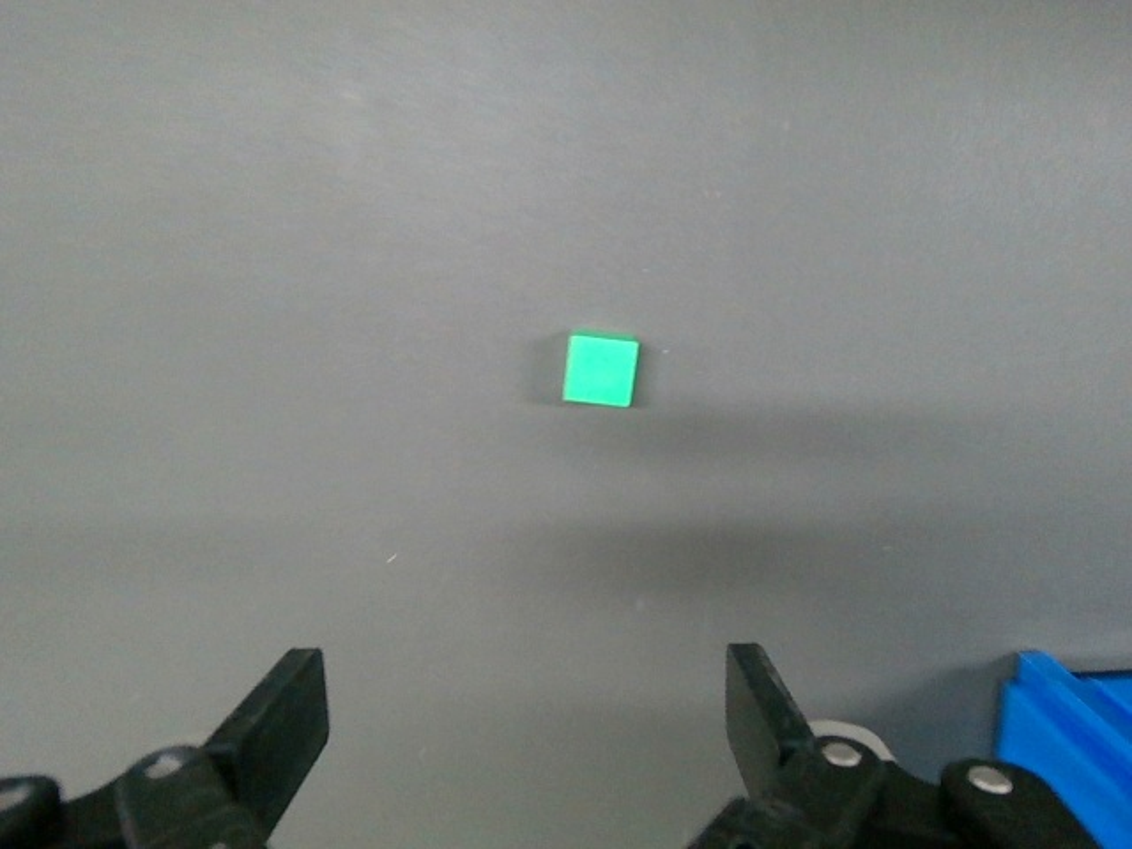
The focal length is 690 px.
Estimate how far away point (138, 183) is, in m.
0.373
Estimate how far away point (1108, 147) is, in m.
0.366
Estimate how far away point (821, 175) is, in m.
0.371
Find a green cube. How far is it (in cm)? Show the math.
Position in the image: (598, 358)
Edge pixels: (597, 404), (605, 332)
Span in the image = sqrt((605 - 597)^2 + (404 - 332)^2) = 72 px
True span: about 3.9 cm
Depth = focal length * true span / span in the image = 690 * 3.9 / 72 = 37.4 cm
